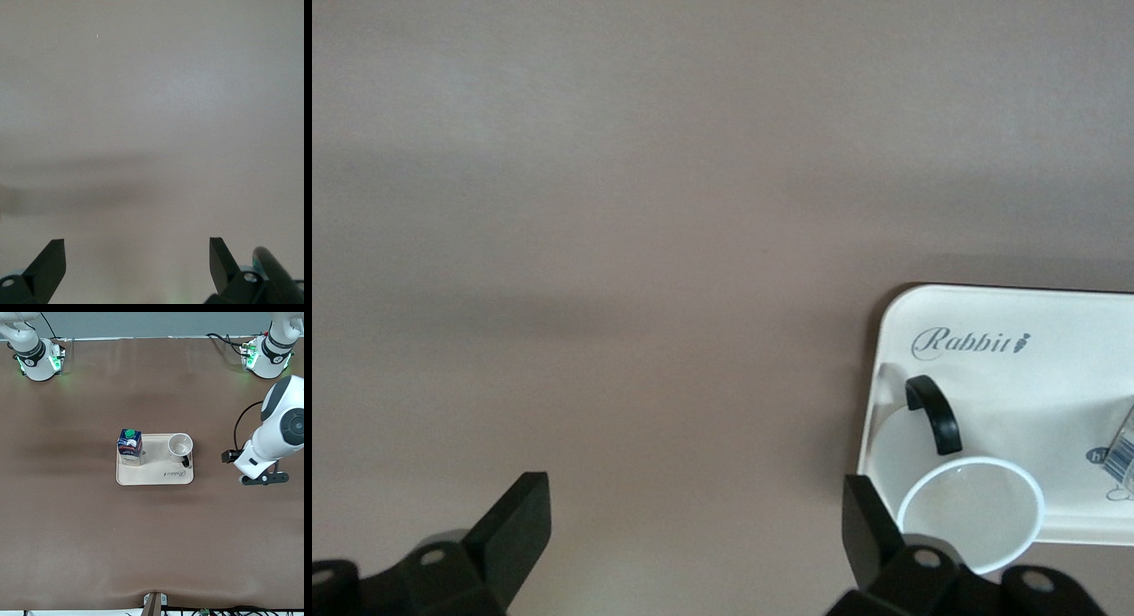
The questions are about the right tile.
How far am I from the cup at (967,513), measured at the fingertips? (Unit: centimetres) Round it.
The cup at (967,513) is 30 centimetres away.
